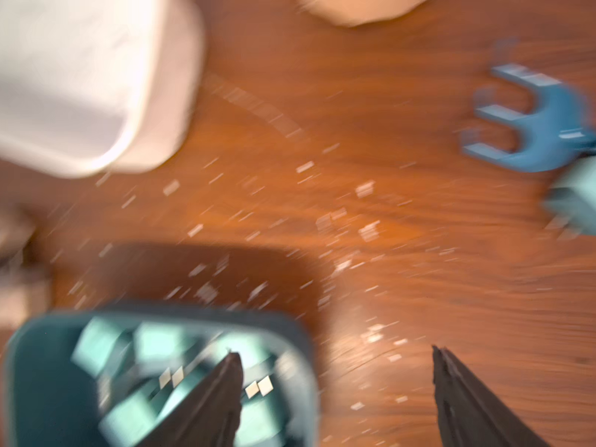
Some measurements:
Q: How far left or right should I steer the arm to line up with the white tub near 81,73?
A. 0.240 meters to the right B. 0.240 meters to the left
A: B.
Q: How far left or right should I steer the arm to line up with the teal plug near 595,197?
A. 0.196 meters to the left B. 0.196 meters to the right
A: B.
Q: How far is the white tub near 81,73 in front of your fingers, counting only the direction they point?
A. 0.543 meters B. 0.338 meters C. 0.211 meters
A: C.
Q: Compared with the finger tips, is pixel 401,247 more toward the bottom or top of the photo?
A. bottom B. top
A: B.
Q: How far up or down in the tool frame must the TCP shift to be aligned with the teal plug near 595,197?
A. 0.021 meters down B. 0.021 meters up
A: B.
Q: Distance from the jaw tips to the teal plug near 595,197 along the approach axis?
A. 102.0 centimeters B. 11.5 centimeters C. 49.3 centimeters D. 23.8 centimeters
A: B.
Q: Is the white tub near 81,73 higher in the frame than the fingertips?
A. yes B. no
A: A.
